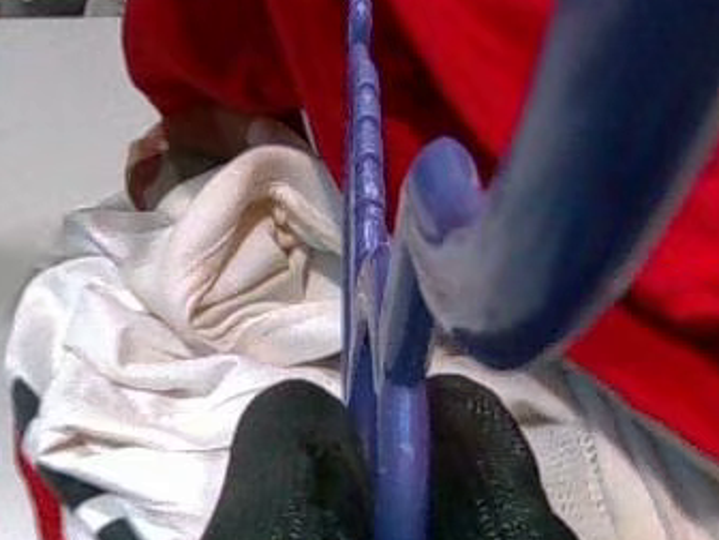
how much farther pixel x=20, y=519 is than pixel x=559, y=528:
198 mm
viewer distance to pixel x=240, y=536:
63 mm
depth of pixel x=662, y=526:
203 mm
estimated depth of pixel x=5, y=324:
366 mm
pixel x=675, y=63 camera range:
42 mm
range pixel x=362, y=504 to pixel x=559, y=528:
16 mm
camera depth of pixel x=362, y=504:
69 mm
